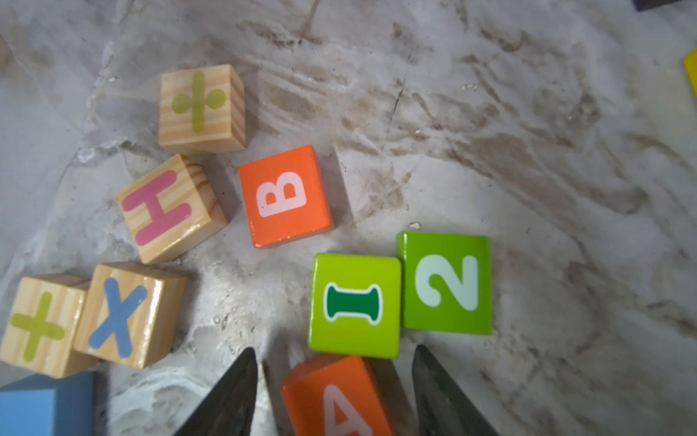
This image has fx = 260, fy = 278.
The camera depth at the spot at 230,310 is 4.1 in.
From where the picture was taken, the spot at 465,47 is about 4.4 in away.
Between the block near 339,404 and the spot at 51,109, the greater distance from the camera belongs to the spot at 51,109.
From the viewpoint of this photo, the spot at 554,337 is 3.9 in away.
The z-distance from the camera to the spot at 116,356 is 3.6 in.
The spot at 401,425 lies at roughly 3.9 in from the camera.
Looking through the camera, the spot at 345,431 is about 3.4 in away.
